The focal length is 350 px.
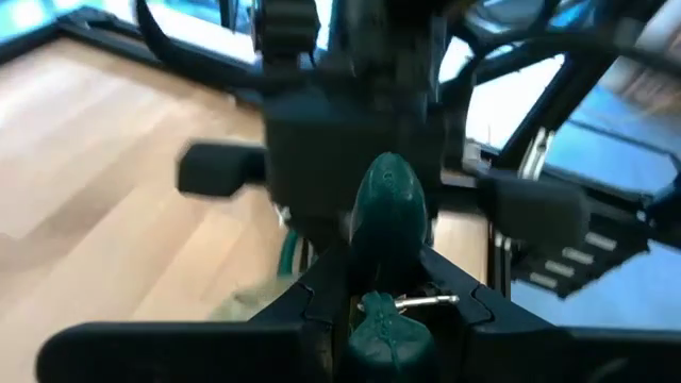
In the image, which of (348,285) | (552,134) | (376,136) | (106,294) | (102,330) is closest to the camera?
(102,330)

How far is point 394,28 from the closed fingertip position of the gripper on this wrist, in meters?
0.097

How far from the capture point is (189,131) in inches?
18.65

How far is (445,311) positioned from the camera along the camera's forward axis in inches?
2.64

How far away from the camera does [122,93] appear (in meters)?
0.499

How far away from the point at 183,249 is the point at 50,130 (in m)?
0.254

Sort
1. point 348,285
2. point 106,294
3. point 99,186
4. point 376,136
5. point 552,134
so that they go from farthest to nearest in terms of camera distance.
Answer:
1. point 552,134
2. point 99,186
3. point 106,294
4. point 376,136
5. point 348,285

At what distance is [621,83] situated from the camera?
2782mm

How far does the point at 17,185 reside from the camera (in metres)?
0.373

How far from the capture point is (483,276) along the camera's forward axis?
412mm

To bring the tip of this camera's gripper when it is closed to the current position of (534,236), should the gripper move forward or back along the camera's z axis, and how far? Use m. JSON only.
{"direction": "forward", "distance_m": 0.029}

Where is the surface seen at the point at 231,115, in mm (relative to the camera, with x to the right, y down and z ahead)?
(-167, -118, 510)

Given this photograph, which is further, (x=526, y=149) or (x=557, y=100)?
(x=526, y=149)

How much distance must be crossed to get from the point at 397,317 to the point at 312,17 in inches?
16.92

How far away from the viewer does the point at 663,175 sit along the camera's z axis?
223.2 cm

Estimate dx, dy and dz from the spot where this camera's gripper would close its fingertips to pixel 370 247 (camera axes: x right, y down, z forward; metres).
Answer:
(-0.004, -0.007, -0.027)

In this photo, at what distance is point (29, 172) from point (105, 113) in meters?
0.122

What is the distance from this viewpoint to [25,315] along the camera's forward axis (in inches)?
11.64

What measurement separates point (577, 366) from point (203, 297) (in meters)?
0.348

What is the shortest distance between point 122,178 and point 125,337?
44.1cm

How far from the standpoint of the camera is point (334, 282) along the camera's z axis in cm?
7.5

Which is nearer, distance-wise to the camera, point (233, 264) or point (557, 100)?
point (233, 264)

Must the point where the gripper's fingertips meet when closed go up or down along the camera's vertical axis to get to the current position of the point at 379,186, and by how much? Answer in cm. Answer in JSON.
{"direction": "up", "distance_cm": 2.1}

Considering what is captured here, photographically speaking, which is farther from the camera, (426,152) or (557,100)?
(557,100)

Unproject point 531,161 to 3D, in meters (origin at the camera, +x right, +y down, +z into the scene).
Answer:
(0.238, -0.043, 0.435)

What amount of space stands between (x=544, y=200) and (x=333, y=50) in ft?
0.364

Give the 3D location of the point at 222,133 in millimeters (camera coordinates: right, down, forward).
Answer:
(-169, -86, 482)
